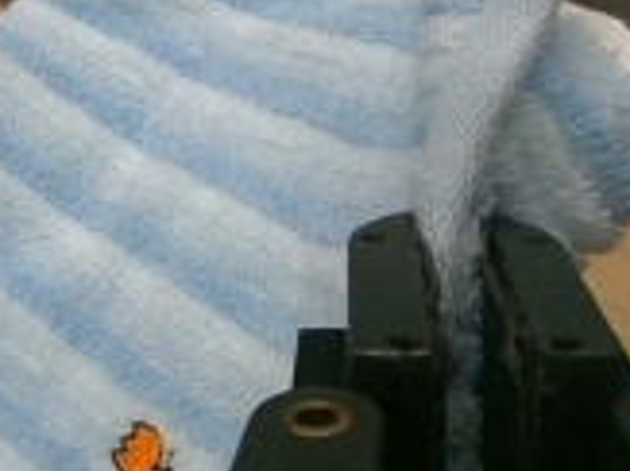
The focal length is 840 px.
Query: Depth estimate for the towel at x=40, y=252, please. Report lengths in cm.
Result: 15.1 cm
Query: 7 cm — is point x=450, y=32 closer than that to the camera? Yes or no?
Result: no
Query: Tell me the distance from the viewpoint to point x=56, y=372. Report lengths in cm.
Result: 13.3 cm
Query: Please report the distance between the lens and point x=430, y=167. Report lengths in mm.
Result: 111 mm
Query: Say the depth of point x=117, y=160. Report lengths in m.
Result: 0.166 m
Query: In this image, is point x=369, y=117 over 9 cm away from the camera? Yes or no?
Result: yes
